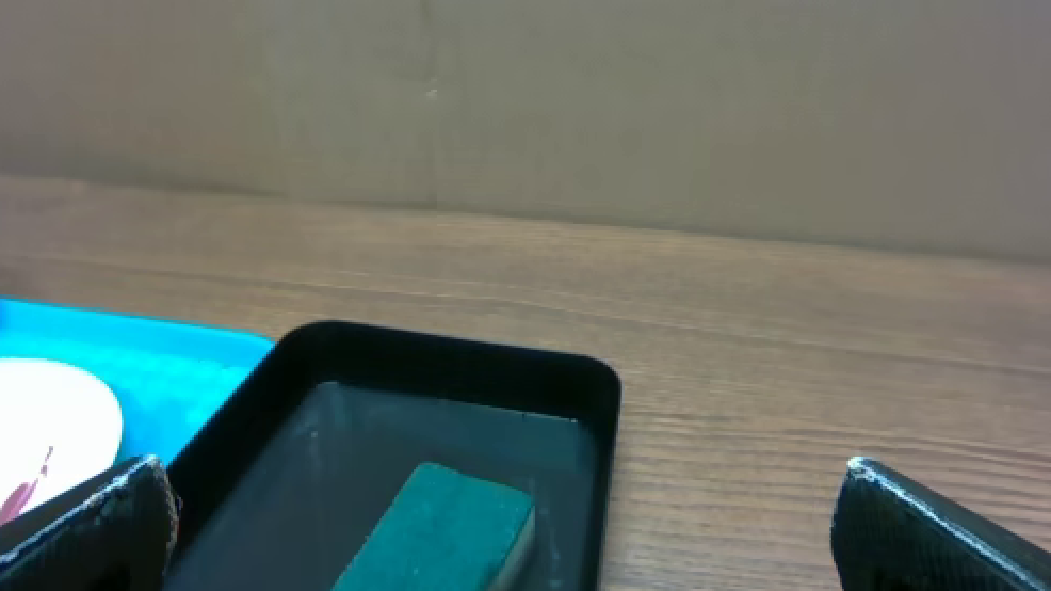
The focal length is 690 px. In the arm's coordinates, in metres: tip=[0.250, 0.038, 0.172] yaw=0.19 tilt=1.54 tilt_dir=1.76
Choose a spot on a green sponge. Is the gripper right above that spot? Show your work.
Green sponge: pixel (431, 572)
Going straight down, the gripper lands: below the picture
Offset right in the picture ≈ -0.024 m
Offset up in the picture ≈ 0.108 m
Picture right, in the arm's axes = (cos(yaw), sin(yaw)) = (cos(0.19), sin(0.19)) = (0.982, 0.189)
Picture up, in the arm's axes = (-sin(yaw), cos(yaw)) = (-0.189, 0.982)
Move = offset right × picture right + offset up × picture up = -0.024 × (0.982, 0.189) + 0.108 × (-0.189, 0.982) = (-0.044, 0.102) m
Target = tip + move = (0.250, 0.038) + (-0.044, 0.102) = (0.206, 0.140) m
Distance to move = √((-0.044)² + 0.102²) = 0.111 m
Lined up (within 0.02 m)? 0.111 ≥ 0.02, so no
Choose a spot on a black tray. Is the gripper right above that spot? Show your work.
Black tray: pixel (365, 402)
Going straight down, the gripper lands: below the picture
Offset right in the picture ≈ -0.074 m
Offset up in the picture ≈ 0.243 m
Picture right, in the arm's axes = (cos(yaw), sin(yaw)) = (cos(0.19), sin(0.19)) = (0.982, 0.189)
Picture up, in the arm's axes = (-sin(yaw), cos(yaw)) = (-0.189, 0.982)
Move = offset right × picture right + offset up × picture up = -0.074 × (0.982, 0.189) + 0.243 × (-0.189, 0.982) = (-0.119, 0.225) m
Target = tip + move = (0.250, 0.038) + (-0.119, 0.225) = (0.131, 0.263) m
Distance to move = √((-0.119)² + 0.225²) = 0.255 m
Lined up (within 0.02 m)? 0.255 ≥ 0.02, so no
